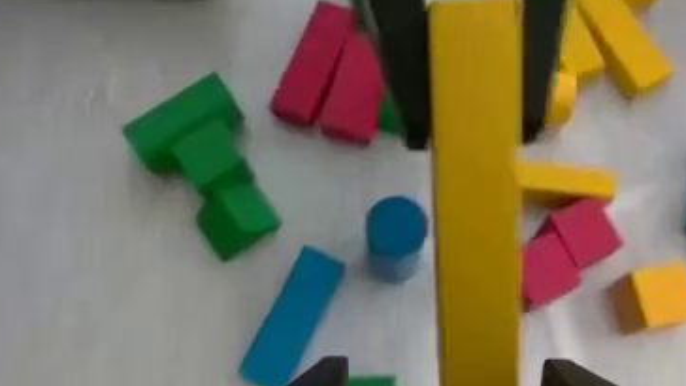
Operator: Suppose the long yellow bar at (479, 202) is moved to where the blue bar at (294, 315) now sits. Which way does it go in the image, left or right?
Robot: left
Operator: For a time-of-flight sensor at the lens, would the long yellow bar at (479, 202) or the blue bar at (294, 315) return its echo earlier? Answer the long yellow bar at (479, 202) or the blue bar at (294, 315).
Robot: the long yellow bar
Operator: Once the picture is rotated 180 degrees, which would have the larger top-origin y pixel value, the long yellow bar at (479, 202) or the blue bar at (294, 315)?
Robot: the long yellow bar
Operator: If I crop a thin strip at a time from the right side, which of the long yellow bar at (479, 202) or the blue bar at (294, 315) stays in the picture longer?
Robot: the blue bar
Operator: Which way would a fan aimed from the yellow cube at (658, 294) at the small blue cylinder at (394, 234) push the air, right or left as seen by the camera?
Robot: left
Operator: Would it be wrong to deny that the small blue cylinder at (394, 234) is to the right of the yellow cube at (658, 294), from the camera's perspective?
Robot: no
